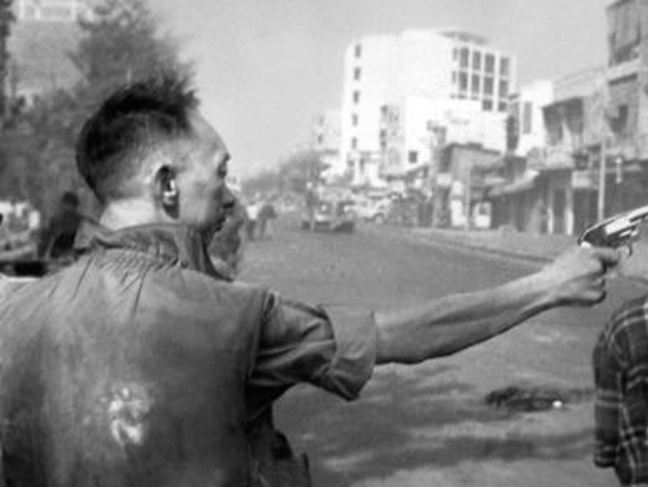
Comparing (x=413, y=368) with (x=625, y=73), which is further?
(x=625, y=73)

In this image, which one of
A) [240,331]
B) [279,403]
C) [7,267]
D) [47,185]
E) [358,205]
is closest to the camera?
[240,331]

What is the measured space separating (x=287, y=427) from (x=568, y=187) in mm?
42771

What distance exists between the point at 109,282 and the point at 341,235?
121ft

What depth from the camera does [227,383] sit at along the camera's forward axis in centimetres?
192

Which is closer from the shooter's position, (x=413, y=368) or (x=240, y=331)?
(x=240, y=331)

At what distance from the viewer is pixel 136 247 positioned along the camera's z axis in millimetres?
2029

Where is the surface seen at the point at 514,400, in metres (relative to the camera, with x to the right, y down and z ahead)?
(1.49, 1.23, 9.43)

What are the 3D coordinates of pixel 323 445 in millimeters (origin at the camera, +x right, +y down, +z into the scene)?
(-4, 1271, 7638)

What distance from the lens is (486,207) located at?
52483 millimetres

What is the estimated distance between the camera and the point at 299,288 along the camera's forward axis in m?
19.0

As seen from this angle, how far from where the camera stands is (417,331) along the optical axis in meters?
1.99

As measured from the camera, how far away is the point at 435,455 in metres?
7.32

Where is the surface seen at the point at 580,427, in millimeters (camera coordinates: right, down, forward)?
(1789, 1287, 8386)

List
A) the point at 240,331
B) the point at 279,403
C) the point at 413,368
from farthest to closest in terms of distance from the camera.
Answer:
1. the point at 413,368
2. the point at 279,403
3. the point at 240,331

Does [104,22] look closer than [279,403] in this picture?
No

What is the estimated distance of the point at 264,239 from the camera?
35.5 m

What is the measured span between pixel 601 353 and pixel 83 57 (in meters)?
47.4

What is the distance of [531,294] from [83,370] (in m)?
0.75

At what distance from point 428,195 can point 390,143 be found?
3.87 m

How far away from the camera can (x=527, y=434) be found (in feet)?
26.6

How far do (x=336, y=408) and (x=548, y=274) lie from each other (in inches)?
280

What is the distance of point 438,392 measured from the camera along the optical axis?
9943 millimetres
